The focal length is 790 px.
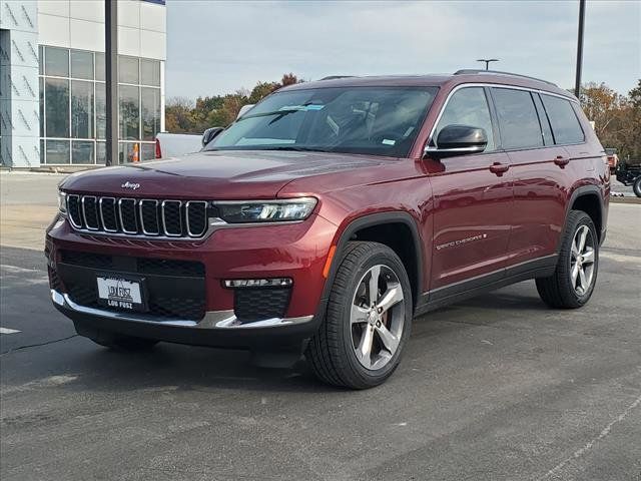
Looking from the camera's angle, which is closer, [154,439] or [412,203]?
[154,439]

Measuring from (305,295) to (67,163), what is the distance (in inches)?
1506

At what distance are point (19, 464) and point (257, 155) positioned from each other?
90.9 inches

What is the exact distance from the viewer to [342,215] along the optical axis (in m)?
4.20

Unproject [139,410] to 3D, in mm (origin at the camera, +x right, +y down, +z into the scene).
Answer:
(-988, 928, 4305)

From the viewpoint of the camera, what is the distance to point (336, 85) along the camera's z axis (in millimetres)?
5836

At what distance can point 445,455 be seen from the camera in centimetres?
362

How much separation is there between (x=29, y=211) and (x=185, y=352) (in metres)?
11.8

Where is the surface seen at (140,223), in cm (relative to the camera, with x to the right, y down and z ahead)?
(-96, -9, 420)

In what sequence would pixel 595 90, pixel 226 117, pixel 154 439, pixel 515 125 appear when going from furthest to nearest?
pixel 226 117
pixel 595 90
pixel 515 125
pixel 154 439

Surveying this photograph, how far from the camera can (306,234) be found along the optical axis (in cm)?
403

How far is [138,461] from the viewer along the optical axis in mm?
3617

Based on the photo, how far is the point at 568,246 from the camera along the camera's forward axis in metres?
6.59

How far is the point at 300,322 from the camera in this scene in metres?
4.05

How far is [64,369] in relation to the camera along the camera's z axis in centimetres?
515

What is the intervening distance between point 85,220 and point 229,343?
3.75 feet

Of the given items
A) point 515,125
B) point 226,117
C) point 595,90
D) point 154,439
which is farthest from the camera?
point 226,117

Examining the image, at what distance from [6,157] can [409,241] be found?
36844 mm

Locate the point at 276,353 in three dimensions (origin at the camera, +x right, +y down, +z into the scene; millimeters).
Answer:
(-231, 597, 4172)

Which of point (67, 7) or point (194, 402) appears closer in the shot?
point (194, 402)

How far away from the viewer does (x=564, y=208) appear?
21.2ft

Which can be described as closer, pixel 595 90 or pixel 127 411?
pixel 127 411

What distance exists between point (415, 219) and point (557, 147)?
235 cm
